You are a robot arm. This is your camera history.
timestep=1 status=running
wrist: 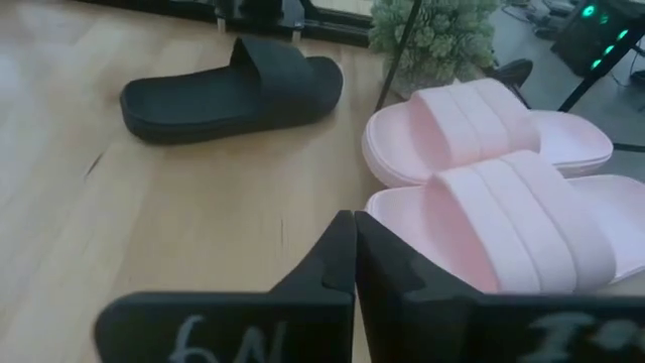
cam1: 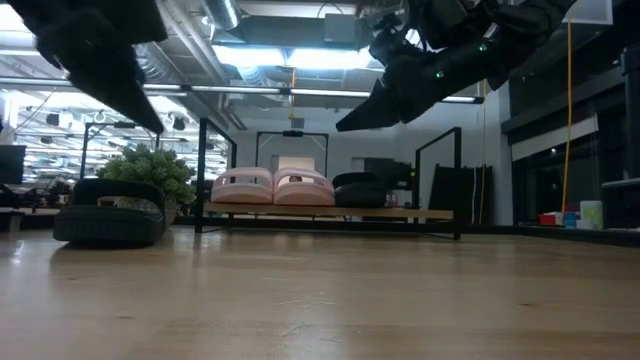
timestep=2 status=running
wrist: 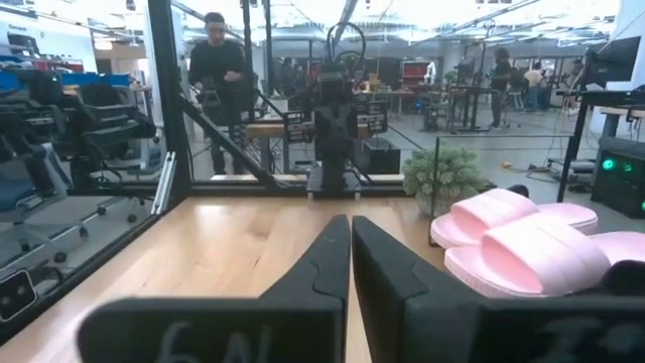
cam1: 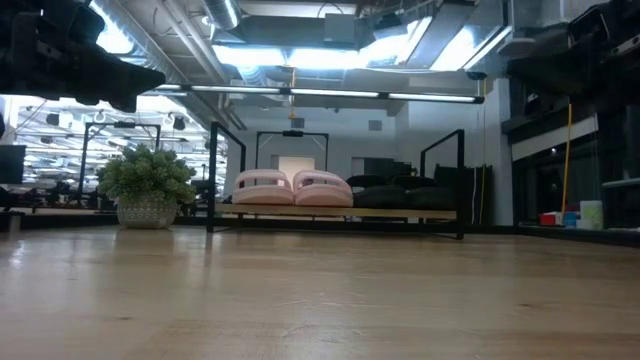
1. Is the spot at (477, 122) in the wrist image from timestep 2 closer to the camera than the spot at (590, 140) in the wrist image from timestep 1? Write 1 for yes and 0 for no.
0
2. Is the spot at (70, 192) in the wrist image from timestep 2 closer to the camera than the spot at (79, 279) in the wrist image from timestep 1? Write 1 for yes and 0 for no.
0
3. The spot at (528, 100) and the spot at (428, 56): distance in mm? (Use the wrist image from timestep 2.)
1466 millimetres
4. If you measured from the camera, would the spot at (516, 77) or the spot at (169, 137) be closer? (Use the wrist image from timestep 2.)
The spot at (169, 137)
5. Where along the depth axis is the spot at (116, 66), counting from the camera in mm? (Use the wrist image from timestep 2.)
3930 millimetres
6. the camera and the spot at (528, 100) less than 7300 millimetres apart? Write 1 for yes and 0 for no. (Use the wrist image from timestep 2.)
1
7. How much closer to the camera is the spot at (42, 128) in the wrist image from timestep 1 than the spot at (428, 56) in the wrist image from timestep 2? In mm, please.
4075 millimetres
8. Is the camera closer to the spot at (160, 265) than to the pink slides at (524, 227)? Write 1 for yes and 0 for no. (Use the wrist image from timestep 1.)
0
